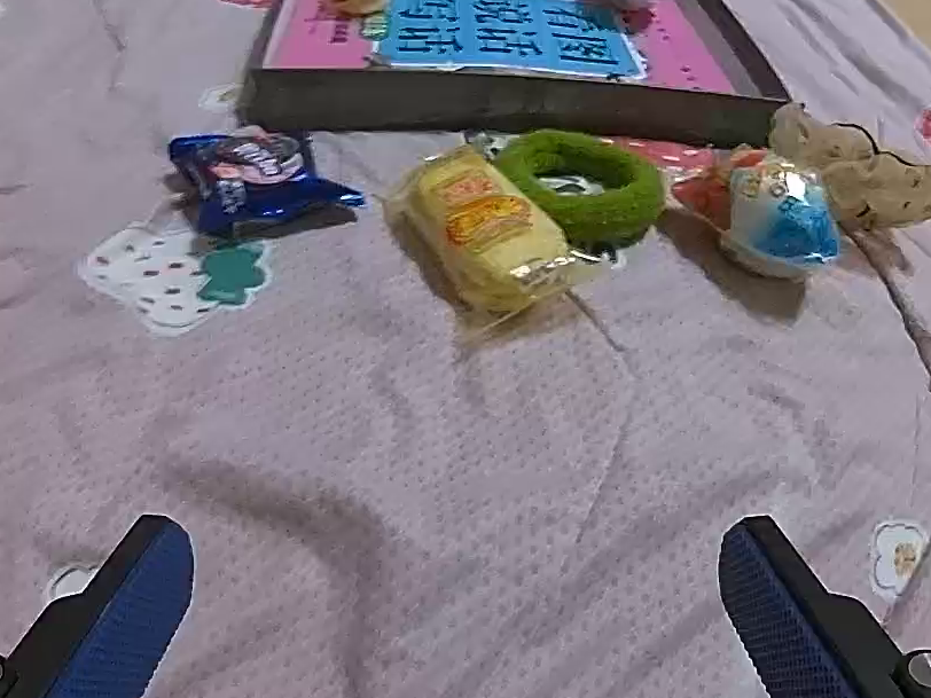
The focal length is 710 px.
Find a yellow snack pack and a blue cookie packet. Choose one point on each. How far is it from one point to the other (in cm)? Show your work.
Yellow snack pack: pixel (502, 252), depth: about 26.0 cm
Blue cookie packet: pixel (253, 180), depth: about 28.0 cm
Offset across the image: about 10.6 cm
Depth offset = 28.0 - 26.0 = 2.0 cm
Total distance = sqrt(offset across the image^2 + depth offset^2) = sqrt(10.6^2 + 2.0^2) = 10.8 cm
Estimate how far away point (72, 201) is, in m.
0.295
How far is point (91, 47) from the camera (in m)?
0.393
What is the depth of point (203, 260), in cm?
27.6
